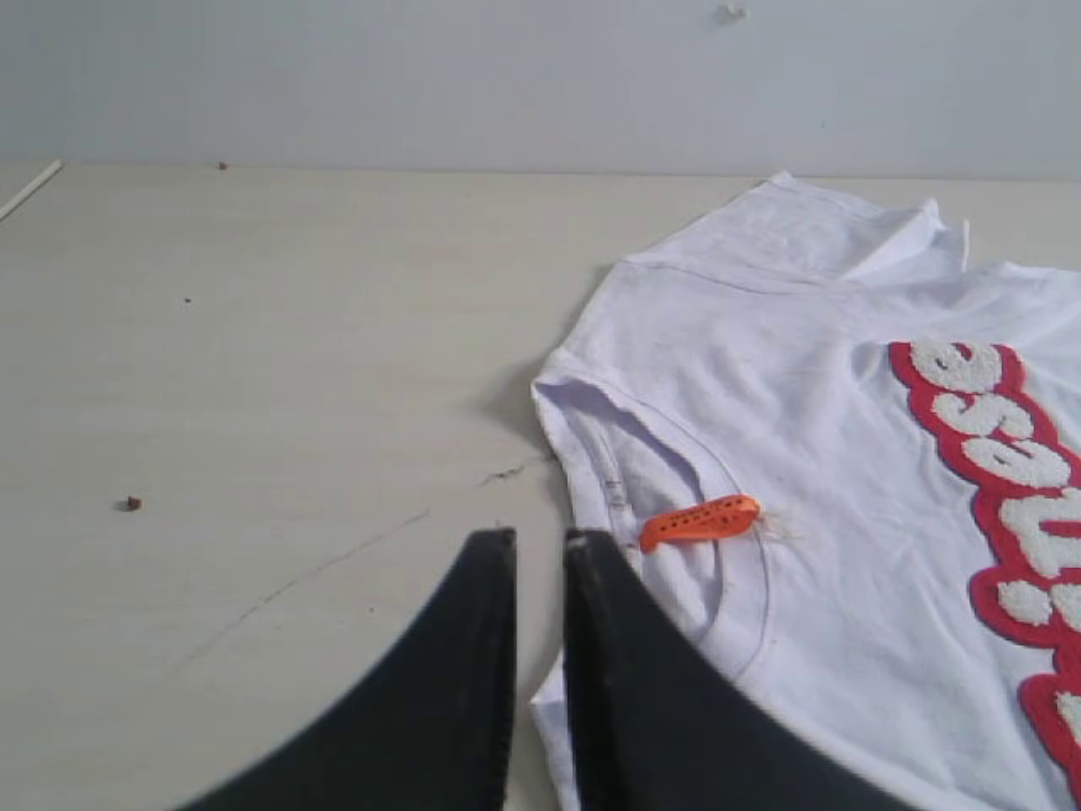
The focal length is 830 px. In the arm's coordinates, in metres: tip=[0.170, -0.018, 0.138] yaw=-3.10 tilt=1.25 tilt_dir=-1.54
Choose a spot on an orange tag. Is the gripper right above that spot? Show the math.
Orange tag: at (696, 522)
Going straight down, the gripper lands: below the image
Offset right in the image ~ 0.068 m
Offset up in the image ~ 0.154 m
Image right, in the arm's axes = (cos(yaw), sin(yaw)) = (cos(-3.10), sin(-3.10)) = (-0.999, -0.042)
Image up, in the arm's axes = (-sin(yaw), cos(yaw)) = (0.042, -0.999)
Move = offset right * image right + offset up * image up = 0.068 * (-0.999, -0.042) + 0.154 * (0.042, -0.999) = (-0.061, -0.157) m
New position = tip + move = (0.170, -0.018) + (-0.061, -0.157) = (0.109, -0.175) m
Length of the move = sqrt((-0.061)**2 + (-0.157)**2) = 0.168 m
Lined up (within 0.02 m)? 0.168 >= 0.02, so no
